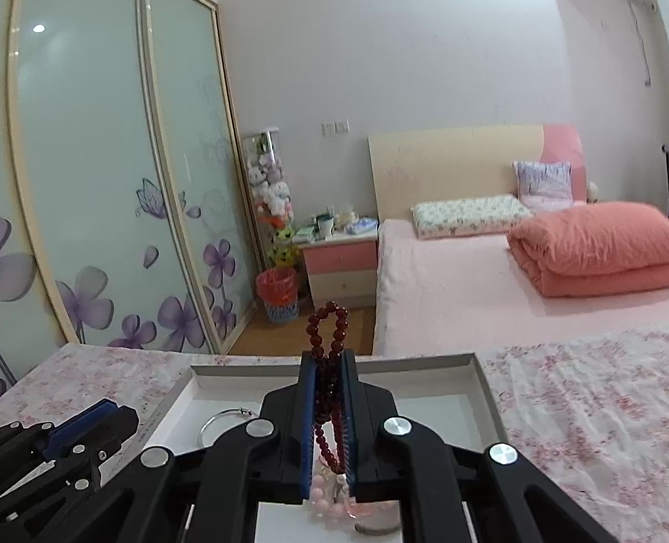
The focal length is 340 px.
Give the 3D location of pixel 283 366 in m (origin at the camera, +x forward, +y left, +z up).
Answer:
(0.360, 0.055, -0.103)

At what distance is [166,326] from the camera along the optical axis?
1406 millimetres

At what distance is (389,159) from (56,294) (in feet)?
6.190

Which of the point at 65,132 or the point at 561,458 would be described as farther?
the point at 65,132

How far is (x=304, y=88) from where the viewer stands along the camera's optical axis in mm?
2016

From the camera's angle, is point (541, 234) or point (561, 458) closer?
point (561, 458)

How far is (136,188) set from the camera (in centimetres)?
126.6

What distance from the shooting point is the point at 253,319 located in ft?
7.240

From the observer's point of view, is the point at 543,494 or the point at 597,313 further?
the point at 597,313

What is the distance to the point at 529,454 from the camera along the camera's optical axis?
0.732ft

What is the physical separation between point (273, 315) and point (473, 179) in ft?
4.983

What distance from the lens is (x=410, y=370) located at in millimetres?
338

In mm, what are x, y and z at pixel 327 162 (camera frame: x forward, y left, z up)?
(2169, 44, 714)

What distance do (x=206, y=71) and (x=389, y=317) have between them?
185.3cm

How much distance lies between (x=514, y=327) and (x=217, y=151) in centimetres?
186.0

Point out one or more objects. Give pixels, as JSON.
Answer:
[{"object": "silver bangle", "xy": [223, 422]}, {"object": "dark red bead necklace", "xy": [329, 336]}]

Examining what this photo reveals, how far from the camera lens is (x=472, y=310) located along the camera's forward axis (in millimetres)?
1047

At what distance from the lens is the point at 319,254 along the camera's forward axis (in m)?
2.021
